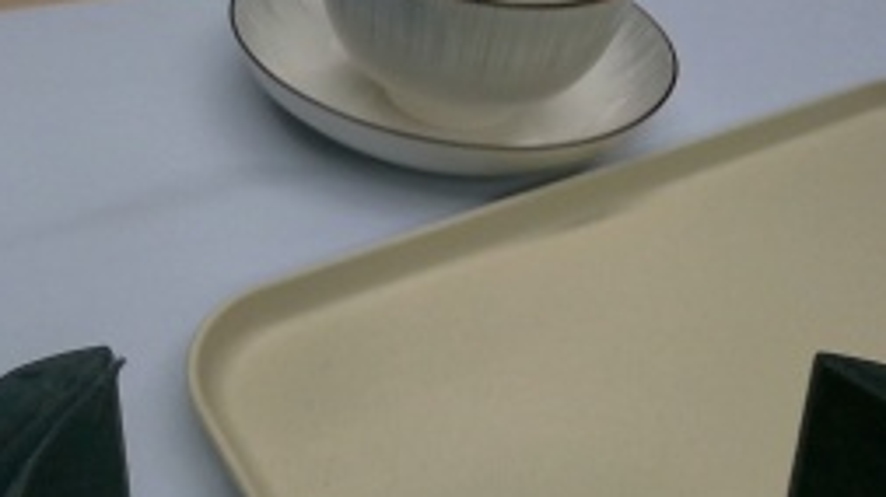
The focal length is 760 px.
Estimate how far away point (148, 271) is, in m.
0.239
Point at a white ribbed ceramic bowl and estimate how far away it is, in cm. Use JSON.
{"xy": [474, 43], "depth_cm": 23.9}
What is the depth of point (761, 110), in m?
0.351
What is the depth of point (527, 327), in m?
0.236
